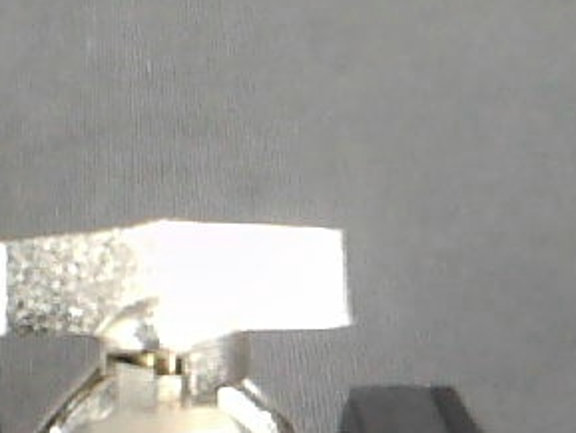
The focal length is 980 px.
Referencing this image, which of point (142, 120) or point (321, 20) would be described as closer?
point (142, 120)

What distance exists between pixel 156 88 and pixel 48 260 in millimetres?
394

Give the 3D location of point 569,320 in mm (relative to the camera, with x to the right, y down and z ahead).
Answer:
(121, 45, 455)

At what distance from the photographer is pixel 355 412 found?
111mm

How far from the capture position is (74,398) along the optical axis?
12.4 centimetres

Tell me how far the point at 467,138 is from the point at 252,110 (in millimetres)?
108

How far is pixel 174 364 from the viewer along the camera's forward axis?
0.119m

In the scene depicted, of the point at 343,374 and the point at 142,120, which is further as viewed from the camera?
the point at 142,120

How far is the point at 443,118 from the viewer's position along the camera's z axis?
0.515 m

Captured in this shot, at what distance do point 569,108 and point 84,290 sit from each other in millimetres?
437

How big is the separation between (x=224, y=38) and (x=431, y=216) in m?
0.152

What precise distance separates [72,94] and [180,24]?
76 millimetres

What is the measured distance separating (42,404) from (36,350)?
0.101ft

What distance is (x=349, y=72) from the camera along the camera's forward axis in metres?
0.528

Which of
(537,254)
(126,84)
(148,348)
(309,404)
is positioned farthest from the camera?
(126,84)

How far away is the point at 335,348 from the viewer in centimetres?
43.8

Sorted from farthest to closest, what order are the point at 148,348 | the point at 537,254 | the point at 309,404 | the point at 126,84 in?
the point at 126,84, the point at 537,254, the point at 309,404, the point at 148,348

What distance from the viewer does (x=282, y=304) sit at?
13.2cm

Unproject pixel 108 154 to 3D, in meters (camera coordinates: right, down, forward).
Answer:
(-0.090, -0.031, 0.488)

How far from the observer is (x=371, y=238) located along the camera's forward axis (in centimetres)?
47.1

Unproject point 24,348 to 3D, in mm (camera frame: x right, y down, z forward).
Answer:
(-115, 58, 425)

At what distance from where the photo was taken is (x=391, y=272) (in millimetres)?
462

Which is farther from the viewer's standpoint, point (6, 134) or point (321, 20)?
point (321, 20)
